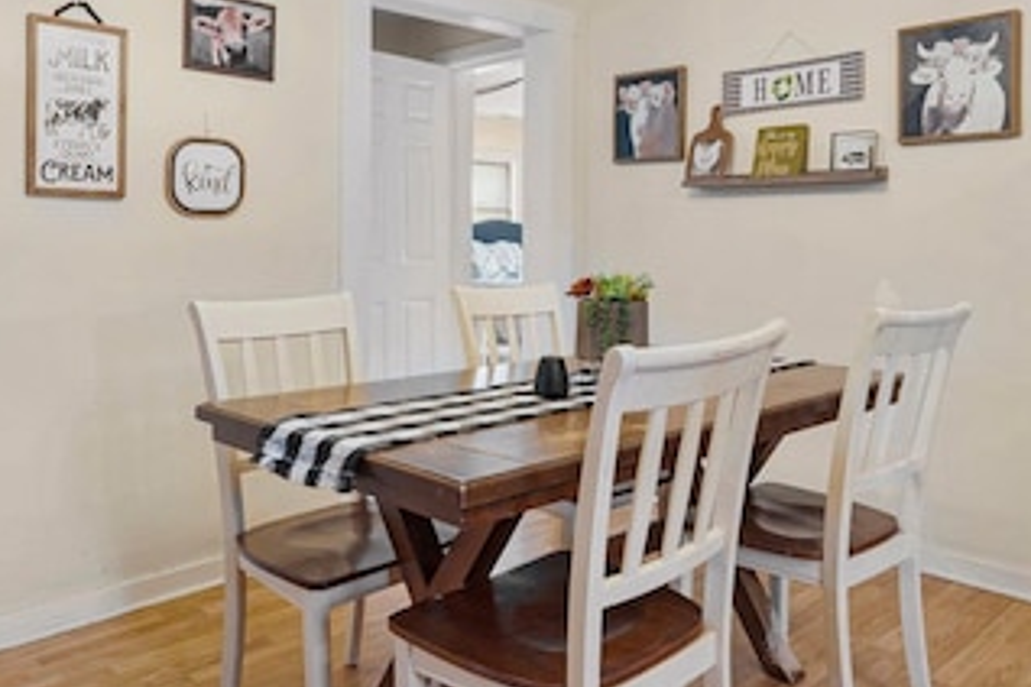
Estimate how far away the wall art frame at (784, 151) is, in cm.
352.7
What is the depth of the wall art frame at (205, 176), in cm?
301.8
